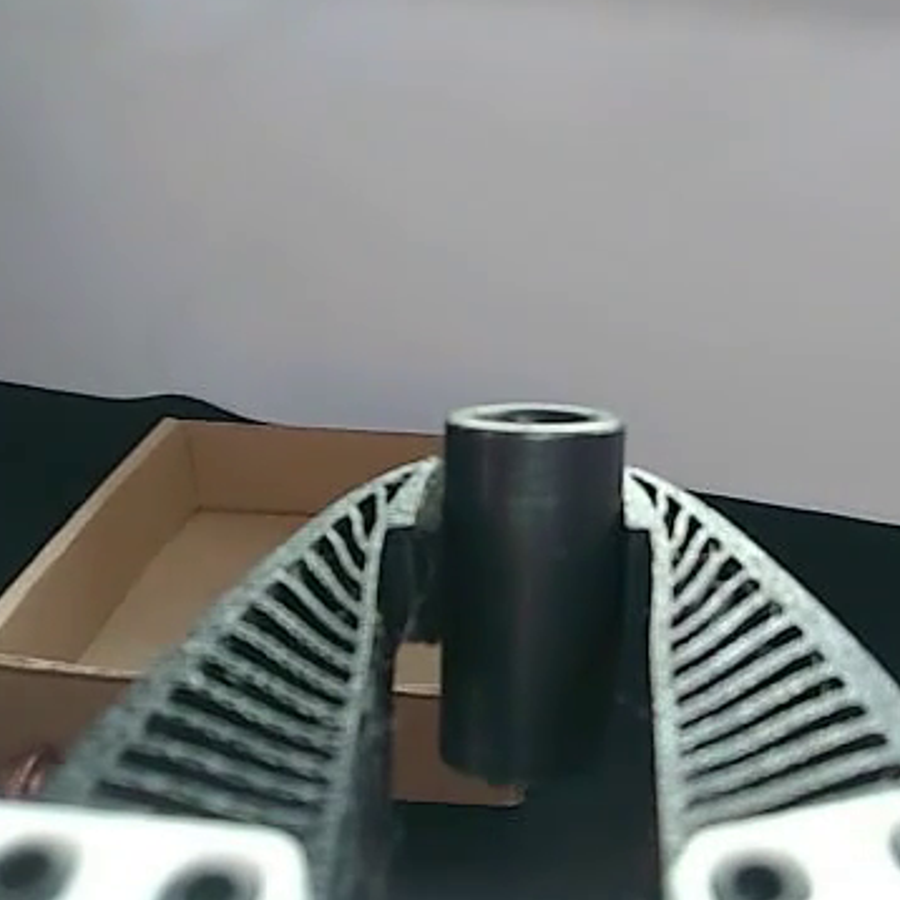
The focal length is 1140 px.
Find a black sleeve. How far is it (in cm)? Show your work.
Location: (531, 602)
Edge pixels: (521, 785), (536, 403)
Size in pixels = √((536 − 521)² + (785 − 403)²) = 382 px
Physical size ≈ 4.1 cm
Depth = focal length × physical size ÷ size in pixels = 1140 × 4.1 ÷ 382 = 12.2 cm
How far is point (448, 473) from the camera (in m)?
0.126
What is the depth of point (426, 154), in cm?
50.2
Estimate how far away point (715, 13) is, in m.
0.452
